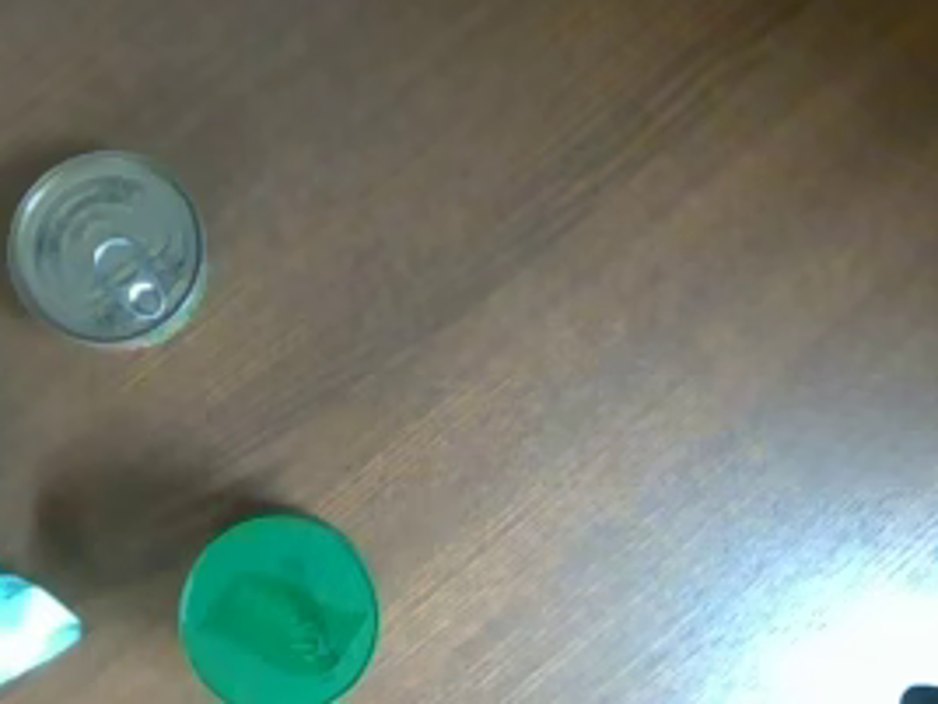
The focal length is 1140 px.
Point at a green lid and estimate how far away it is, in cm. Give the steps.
Position in the image: (274, 607)
Edge pixels: (180, 616), (376, 616)
Apparent span = 376 - 180 = 196 px
Real span ≈ 6.4 cm
Distance = focal length · real span / apparent span = 1140 · 6.4 / 196 = 37.2 cm
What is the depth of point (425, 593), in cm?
45.3
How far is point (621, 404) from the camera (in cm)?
46.4
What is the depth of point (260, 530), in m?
0.375
